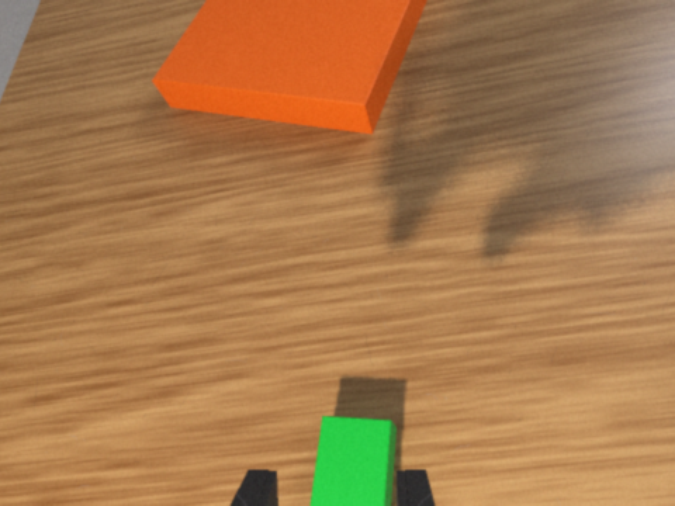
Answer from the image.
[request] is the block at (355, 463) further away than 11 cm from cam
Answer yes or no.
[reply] yes
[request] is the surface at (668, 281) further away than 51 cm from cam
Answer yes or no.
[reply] no
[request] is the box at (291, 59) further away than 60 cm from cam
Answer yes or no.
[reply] no
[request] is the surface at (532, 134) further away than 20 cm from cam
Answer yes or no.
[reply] yes
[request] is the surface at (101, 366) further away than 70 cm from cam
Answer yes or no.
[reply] no
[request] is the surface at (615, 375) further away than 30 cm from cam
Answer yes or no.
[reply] no
